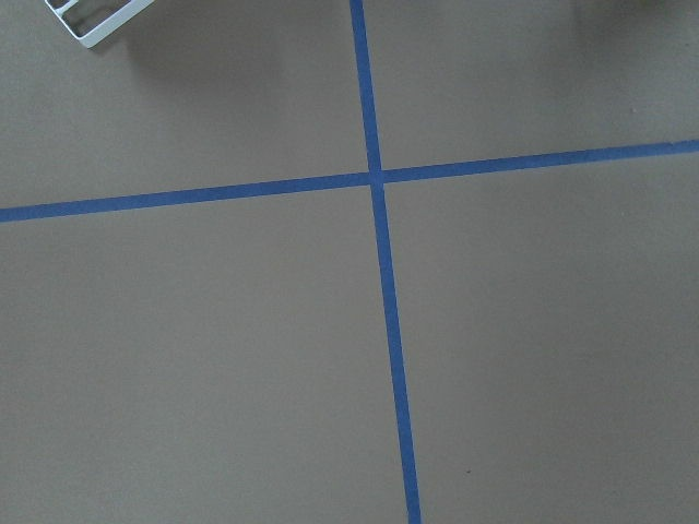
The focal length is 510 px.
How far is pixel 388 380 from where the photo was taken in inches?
14.91

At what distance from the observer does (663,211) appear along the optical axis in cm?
39.1

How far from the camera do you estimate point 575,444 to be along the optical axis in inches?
15.06

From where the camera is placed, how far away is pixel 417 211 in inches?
15.11

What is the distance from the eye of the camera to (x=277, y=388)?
0.375 meters

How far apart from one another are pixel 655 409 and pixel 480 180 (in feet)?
0.722

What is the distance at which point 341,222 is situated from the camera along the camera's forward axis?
381mm

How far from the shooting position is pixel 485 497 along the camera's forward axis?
37.9 centimetres

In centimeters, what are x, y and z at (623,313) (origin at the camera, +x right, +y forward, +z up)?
(20.8, 38.7, -3.7)

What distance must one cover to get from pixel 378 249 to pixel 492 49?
0.177 metres

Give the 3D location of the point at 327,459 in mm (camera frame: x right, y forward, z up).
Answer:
(-17, 375, -143)

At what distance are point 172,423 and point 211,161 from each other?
19.5 centimetres

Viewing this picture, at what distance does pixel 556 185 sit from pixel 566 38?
114 millimetres

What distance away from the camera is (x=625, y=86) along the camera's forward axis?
39.3 centimetres

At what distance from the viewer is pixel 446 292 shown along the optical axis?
38.3cm

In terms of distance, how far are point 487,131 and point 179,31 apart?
0.801 ft

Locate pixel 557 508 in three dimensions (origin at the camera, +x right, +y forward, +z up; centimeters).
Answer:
(15.6, 38.1, -18.3)

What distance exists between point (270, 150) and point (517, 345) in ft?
0.777
